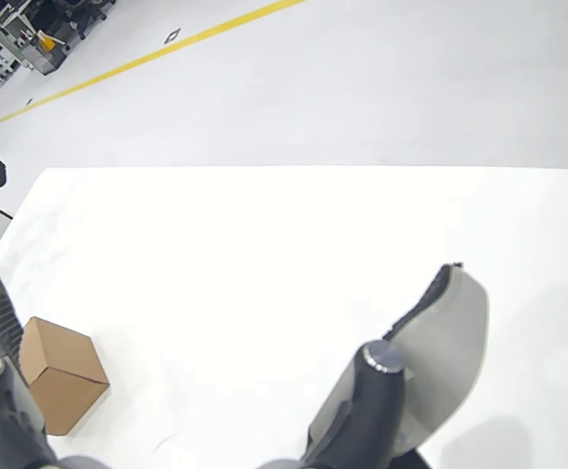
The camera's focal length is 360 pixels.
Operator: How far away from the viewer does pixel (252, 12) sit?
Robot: Approximately 205.9cm
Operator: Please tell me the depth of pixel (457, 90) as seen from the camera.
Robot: Approximately 117.5cm
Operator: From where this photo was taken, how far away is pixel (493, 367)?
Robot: Approximately 23.9cm
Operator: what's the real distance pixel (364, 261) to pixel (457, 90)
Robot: Approximately 107.2cm
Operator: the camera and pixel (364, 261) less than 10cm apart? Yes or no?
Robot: No
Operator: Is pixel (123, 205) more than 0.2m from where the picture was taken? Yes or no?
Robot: Yes
